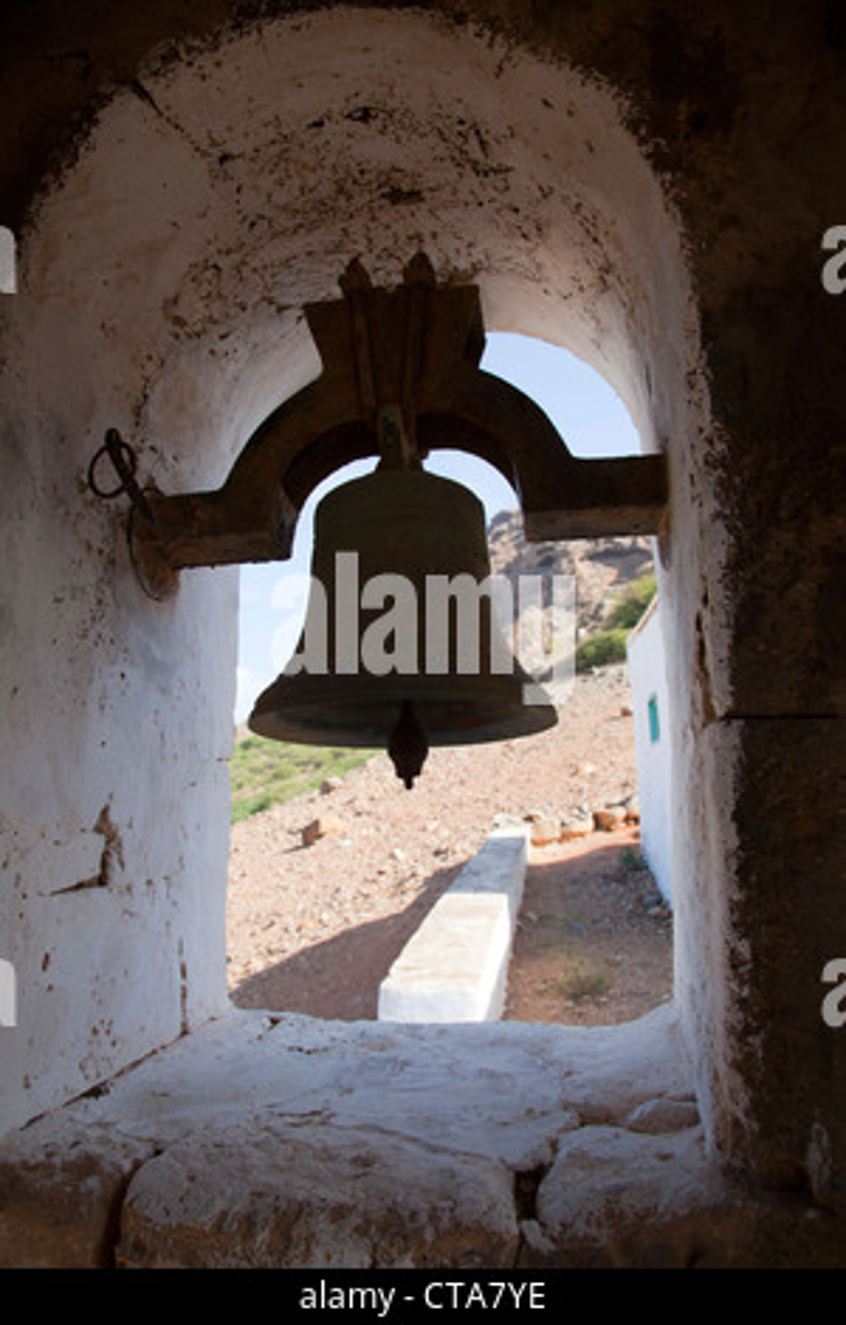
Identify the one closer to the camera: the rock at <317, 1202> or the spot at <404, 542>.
the rock at <317, 1202>
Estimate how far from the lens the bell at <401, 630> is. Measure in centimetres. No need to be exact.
146 cm
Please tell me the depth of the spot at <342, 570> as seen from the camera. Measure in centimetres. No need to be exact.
154 cm
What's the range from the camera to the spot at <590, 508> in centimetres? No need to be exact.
142 cm
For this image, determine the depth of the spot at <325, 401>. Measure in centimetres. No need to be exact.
155 cm
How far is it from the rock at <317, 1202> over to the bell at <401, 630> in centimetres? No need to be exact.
71 cm
